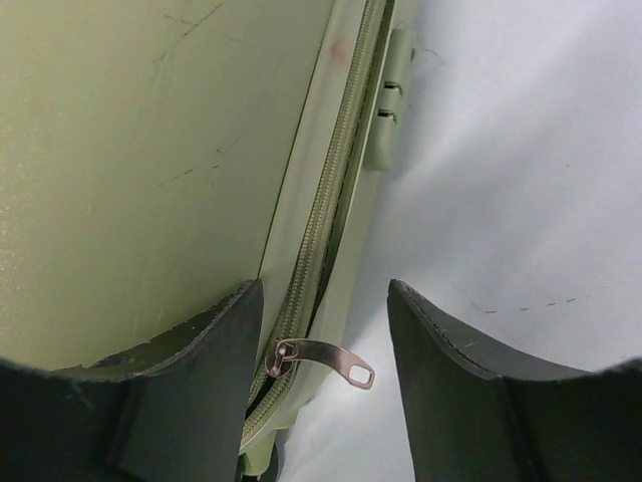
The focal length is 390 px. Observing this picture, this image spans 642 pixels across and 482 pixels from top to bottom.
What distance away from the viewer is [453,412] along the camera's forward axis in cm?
7.1

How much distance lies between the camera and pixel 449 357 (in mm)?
77

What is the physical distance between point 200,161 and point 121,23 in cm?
3.9

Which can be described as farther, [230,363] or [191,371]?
[230,363]

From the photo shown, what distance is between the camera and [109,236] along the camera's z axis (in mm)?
104

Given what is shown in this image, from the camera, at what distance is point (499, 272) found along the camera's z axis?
0.817 ft

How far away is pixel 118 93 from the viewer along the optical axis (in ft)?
0.327

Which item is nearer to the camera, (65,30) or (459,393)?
(459,393)

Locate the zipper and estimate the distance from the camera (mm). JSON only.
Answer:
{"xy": [323, 216], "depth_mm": 170}

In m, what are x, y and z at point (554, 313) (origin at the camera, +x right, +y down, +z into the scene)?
(0.139, 0.045, 0.234)

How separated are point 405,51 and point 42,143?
166 millimetres

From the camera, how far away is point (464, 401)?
0.066 m

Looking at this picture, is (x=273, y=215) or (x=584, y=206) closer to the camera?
(x=273, y=215)

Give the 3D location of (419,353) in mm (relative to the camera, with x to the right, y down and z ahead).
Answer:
(24, 28, 96)

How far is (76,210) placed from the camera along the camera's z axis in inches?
3.83

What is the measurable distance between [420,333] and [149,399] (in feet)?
0.203

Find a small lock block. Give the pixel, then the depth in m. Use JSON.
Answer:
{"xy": [387, 100], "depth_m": 0.190}

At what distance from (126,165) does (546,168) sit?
25.2 centimetres

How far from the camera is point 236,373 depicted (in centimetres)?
10.9
